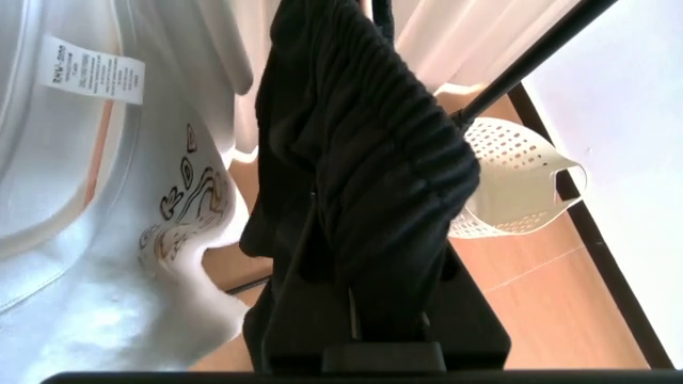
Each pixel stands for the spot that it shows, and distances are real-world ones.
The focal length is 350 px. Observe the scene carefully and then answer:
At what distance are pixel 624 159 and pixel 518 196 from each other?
403 millimetres

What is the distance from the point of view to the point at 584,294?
4.483 ft

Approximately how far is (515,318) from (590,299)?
0.349 meters

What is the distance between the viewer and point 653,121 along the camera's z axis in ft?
3.758

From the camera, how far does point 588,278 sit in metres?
1.391

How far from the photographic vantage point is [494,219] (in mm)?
1317

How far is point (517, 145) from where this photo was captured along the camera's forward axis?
1202mm

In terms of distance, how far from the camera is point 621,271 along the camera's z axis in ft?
4.492

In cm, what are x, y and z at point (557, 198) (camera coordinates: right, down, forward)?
(75.6, 2.5, 119.5)

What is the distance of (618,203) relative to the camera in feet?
4.321

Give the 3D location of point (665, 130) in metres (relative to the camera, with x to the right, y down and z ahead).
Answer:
(1.061, -0.198, 1.123)

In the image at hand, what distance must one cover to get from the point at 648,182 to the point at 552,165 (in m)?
0.385

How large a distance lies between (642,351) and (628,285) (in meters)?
0.256

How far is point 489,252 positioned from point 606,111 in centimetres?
66.7

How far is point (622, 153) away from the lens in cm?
125.9

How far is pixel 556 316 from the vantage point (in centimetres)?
131.9

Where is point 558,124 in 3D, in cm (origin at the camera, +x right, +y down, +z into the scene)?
(91.1, -28.0, 143.3)

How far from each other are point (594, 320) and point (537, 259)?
31.4cm
